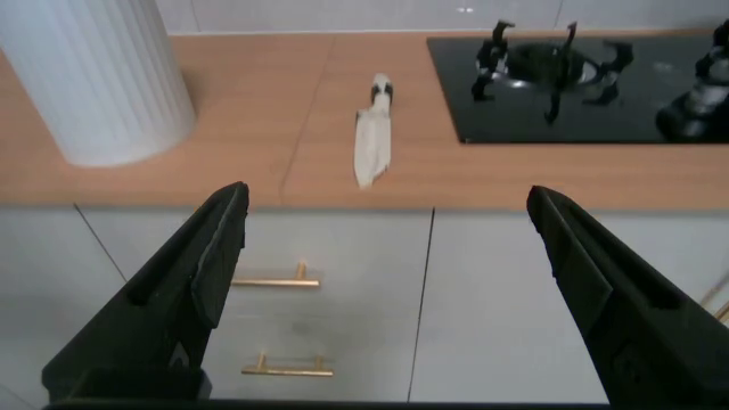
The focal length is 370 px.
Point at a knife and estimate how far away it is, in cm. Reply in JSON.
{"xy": [373, 130], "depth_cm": 42.6}
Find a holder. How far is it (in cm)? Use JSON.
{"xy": [97, 74], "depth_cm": 35.0}
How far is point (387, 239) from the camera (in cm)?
41.6
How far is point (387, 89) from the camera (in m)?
0.501
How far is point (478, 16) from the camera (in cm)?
78.4
